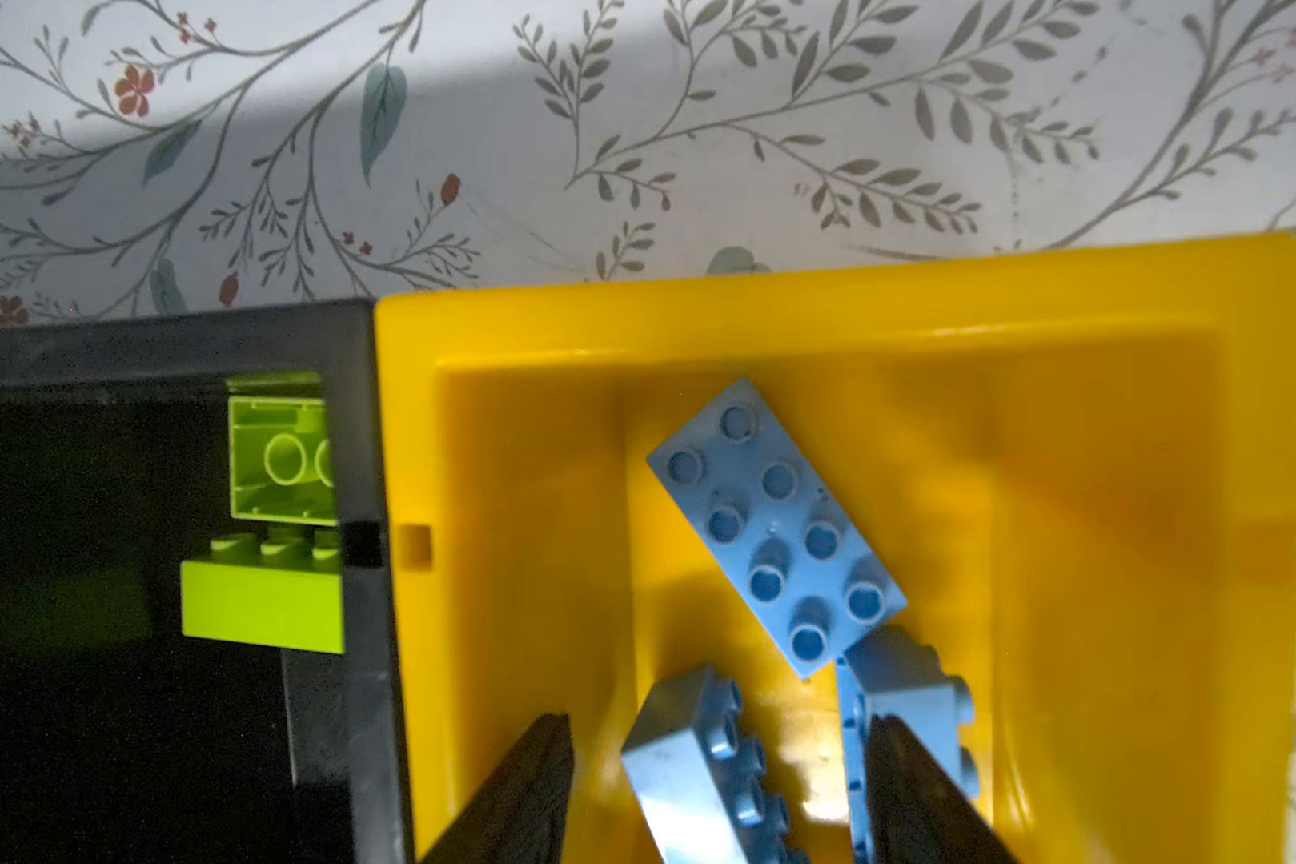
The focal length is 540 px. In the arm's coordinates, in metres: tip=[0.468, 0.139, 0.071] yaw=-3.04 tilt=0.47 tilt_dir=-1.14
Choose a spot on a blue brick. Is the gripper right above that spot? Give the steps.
Blue brick: at (792, 555)
Going straight down, the gripper lands at: (760, 632)
Error right in the picture ≈ 0.010 m
Error up in the picture ≈ 0.025 m
Picture right, in the arm's axes = (cos(yaw), sin(yaw)) = (cos(-3.04), sin(-3.04)) = (-0.995, -0.101)
Picture up, in the arm's axes = (-sin(yaw), cos(yaw)) = (0.101, -0.995)
Move = error right × picture right + error up × picture up = 0.010 × (-0.995, -0.101) + 0.025 × (0.101, -0.995) = (-0.007, -0.026) m
New position = tip + move = (0.468, 0.139) + (-0.007, -0.026) = (0.461, 0.113) m
Length of the move = √((-0.007)² + (-0.026)²) = 0.027 m
Lined up (within 0.02 m)? 0.027 ≥ 0.02, so no
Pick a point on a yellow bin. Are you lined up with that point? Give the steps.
Yellow bin: at (1124, 441)
Going straight down, the gripper lands at: (760, 632)
Error right in the picture ≈ 0.060 m
Error up in the picture ≈ 0.051 m
Picture right, in the arm's axes = (cos(yaw), sin(yaw)) = (cos(-3.04), sin(-3.04)) = (-0.995, -0.101)
Picture up, in the arm's axes = (-sin(yaw), cos(yaw)) = (0.101, -0.995)
Move = error right × picture right + error up × picture up = 0.060 × (-0.995, -0.101) + 0.051 × (0.101, -0.995) = (-0.055, -0.057) m
New position = tip + move = (0.468, 0.139) + (-0.055, -0.057) = (0.413, 0.082) m
Length of the move = √((-0.055)² + (-0.057)²) = 0.079 m
Lined up (within 0.02 m)? 0.079 ≥ 0.02, so no
